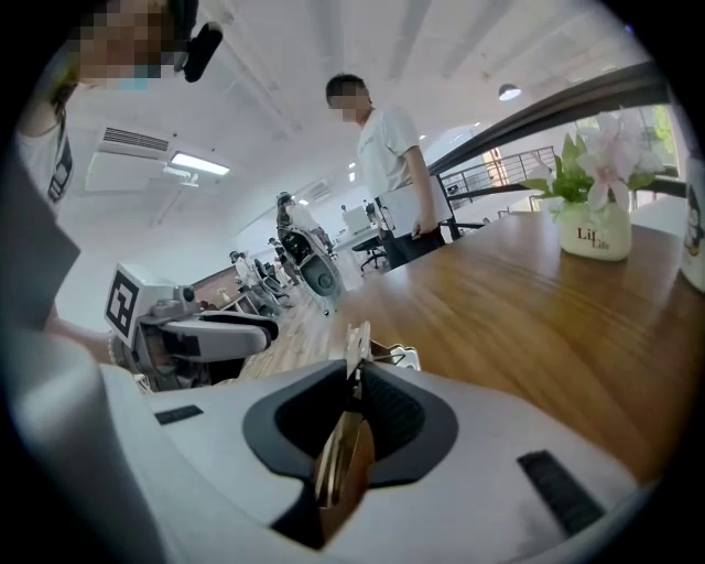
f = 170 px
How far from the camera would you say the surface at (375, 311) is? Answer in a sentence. The depth of the surface at (375, 311) is 0.30 m.
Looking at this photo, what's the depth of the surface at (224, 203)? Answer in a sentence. The range from the camera to the surface at (224, 203) is 3.42 m.
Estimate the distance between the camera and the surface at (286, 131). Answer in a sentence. Seen from the camera, the surface at (286, 131) lies at a depth of 2.78 m.
